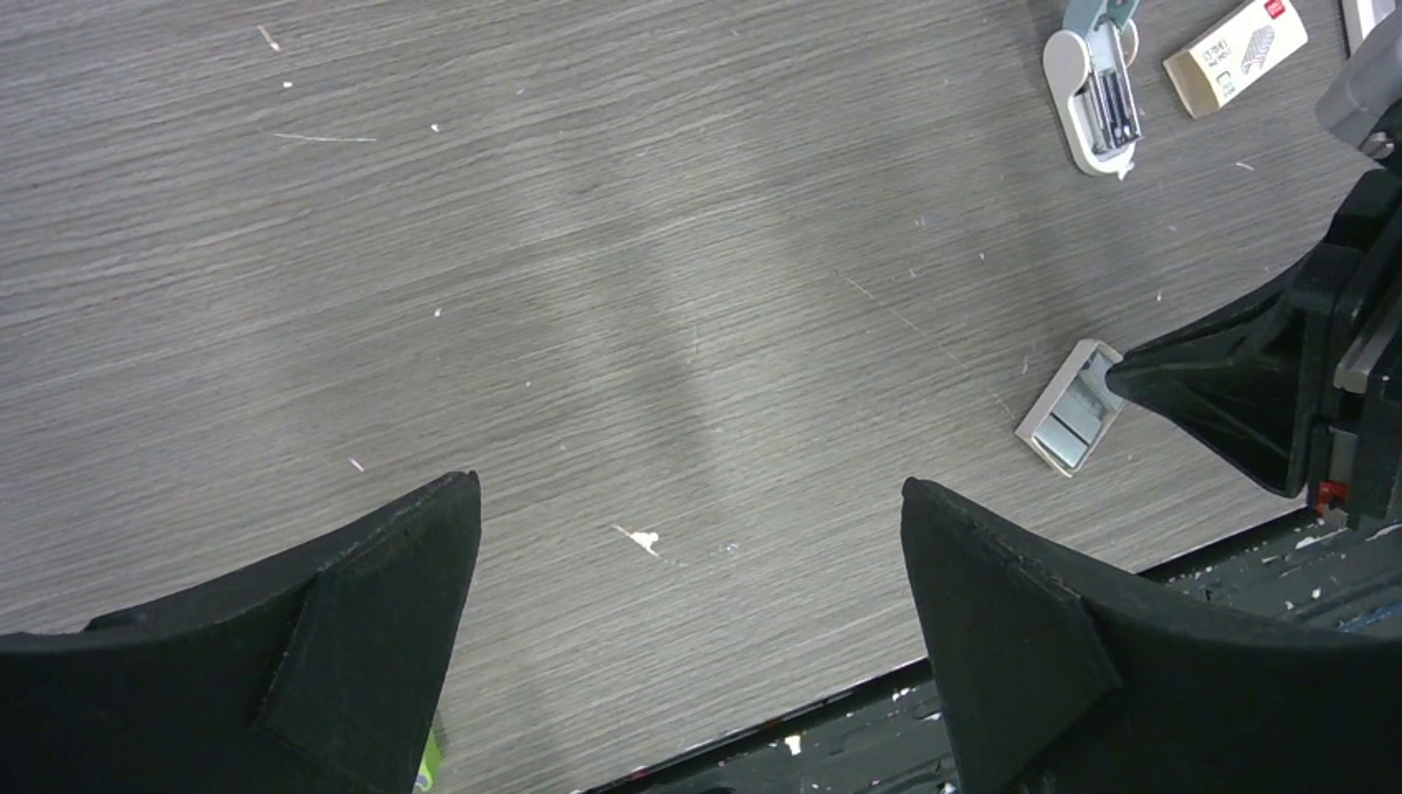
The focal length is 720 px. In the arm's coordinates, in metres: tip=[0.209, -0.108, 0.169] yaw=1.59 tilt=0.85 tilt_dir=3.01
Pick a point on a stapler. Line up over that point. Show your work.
Stapler: pixel (1093, 48)
Going straight down, the gripper lands at: (632, 430)
Gap right in the image ≈ 0.192 m
Gap up in the image ≈ 0.162 m
Image right, in the arm's axes = (cos(yaw), sin(yaw)) = (cos(1.59), sin(1.59)) = (-0.019, 1.000)
Image up, in the arm's axes = (-sin(yaw), cos(yaw)) = (-1.000, -0.019)
Move = gap right · image right + gap up · image up = 0.192 · (-0.019, 1.000) + 0.162 · (-1.000, -0.019) = (-0.166, 0.189) m
Target = tip + move = (0.209, -0.108) + (-0.166, 0.189) = (0.043, 0.081) m
Distance to move = √((-0.166)² + 0.189²) = 0.252 m
Lined up already (within 0.02 m)? 0.252 ≥ 0.02, so no
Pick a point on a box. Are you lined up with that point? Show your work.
Box: pixel (1254, 40)
Going straight down, the gripper lands at: (632, 430)
Gap right in the image ≈ 0.275 m
Gap up in the image ≈ 0.174 m
Image right, in the arm's axes = (cos(yaw), sin(yaw)) = (cos(1.59), sin(1.59)) = (-0.019, 1.000)
Image up, in the arm's axes = (-sin(yaw), cos(yaw)) = (-1.000, -0.019)
Move = gap right · image right + gap up · image up = 0.275 · (-0.019, 1.000) + 0.174 · (-1.000, -0.019) = (-0.179, 0.272) m
Target = tip + move = (0.209, -0.108) + (-0.179, 0.272) = (0.030, 0.164) m
Distance to move = √((-0.179)² + 0.272²) = 0.326 m
Lined up (within 0.02 m)? 0.326 ≥ 0.02, so no
